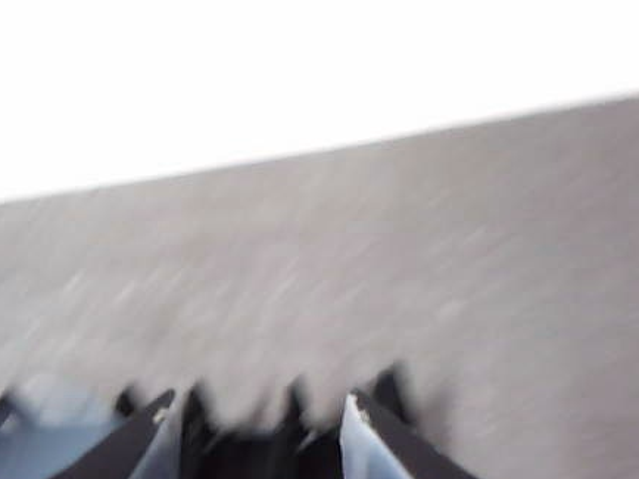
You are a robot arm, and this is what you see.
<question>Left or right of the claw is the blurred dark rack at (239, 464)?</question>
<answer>Left.</answer>
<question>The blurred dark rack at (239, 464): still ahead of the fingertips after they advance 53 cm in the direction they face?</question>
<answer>No.</answer>
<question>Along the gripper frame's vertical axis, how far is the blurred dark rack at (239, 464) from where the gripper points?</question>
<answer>22.2 cm down.</answer>
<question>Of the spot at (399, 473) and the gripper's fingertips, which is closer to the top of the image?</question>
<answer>The gripper's fingertips.</answer>
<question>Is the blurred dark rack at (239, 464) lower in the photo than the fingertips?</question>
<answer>Yes.</answer>
